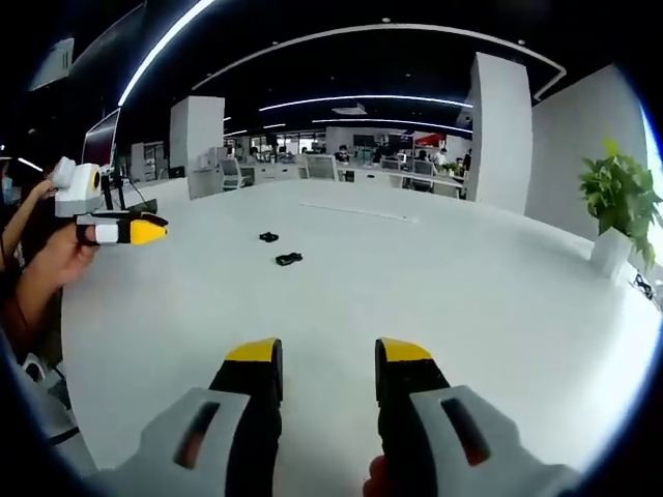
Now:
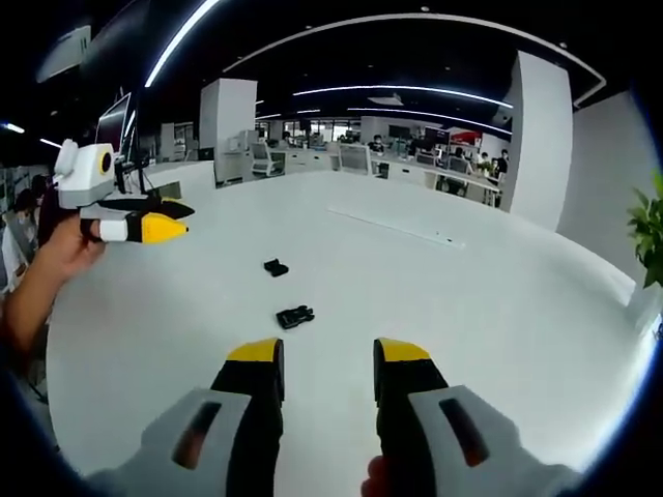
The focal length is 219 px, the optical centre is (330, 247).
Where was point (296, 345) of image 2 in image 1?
[293, 274]
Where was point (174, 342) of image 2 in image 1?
[196, 285]
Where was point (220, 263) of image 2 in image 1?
[222, 240]
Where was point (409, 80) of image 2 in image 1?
[372, 89]
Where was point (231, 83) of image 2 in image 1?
[200, 100]
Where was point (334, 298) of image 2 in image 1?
[315, 250]
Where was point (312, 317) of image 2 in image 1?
[301, 258]
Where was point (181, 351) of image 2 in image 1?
[204, 289]
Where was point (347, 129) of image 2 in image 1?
[313, 142]
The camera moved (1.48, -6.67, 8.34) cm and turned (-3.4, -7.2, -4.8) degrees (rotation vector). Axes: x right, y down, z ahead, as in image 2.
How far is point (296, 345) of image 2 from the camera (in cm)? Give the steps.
Match in image 1: (293, 274)
Lens distortion: too large to triangulate
Estimated depth ≈ 16.5 cm
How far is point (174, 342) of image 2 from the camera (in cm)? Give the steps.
Match in image 1: (196, 285)
Lens distortion: too large to triangulate
Estimated depth ≈ 14.5 cm
